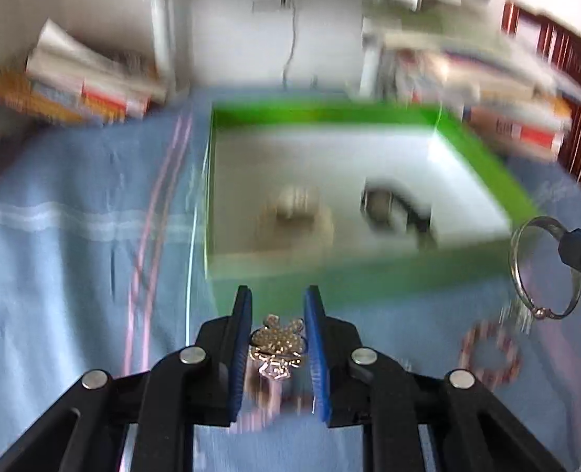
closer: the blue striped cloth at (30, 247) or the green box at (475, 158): The blue striped cloth
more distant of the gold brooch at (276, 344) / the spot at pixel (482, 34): The spot at pixel (482, 34)
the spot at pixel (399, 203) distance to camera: 25.7 centimetres
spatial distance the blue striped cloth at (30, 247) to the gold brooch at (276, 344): 29.0 centimetres
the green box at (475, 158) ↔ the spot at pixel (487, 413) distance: 31.8 centimetres
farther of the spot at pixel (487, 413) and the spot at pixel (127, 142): The spot at pixel (127, 142)
